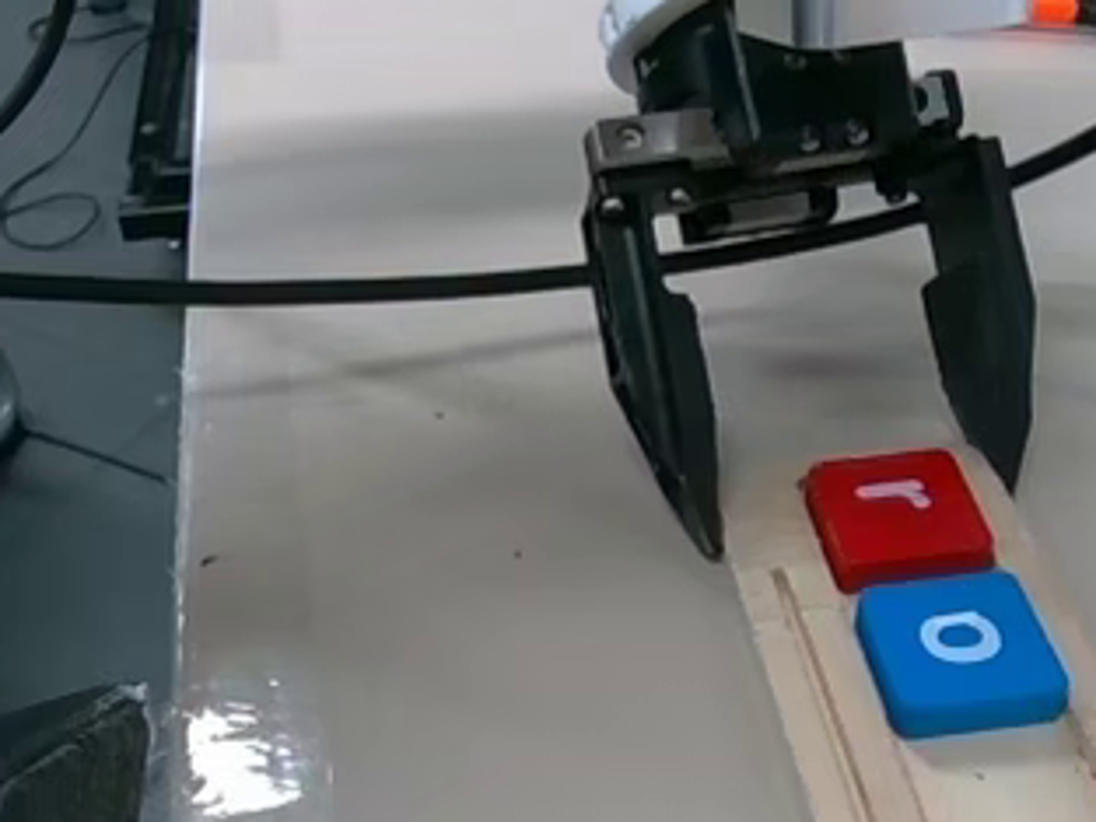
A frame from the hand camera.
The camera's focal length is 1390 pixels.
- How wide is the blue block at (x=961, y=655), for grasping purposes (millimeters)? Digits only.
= 33
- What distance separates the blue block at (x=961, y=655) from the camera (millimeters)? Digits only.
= 249
